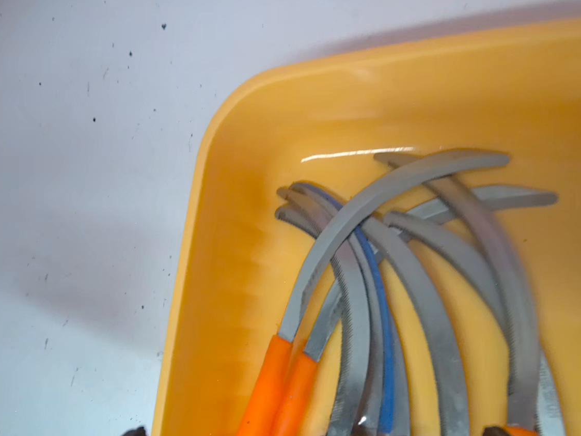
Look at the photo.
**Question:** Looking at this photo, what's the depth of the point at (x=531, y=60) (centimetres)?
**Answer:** ~14.8 cm

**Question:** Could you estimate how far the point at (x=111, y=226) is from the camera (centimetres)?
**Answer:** ~35.4 cm

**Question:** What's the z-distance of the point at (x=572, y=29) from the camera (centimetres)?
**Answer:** ~13.4 cm

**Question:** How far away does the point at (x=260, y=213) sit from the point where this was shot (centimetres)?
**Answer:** ~25.2 cm

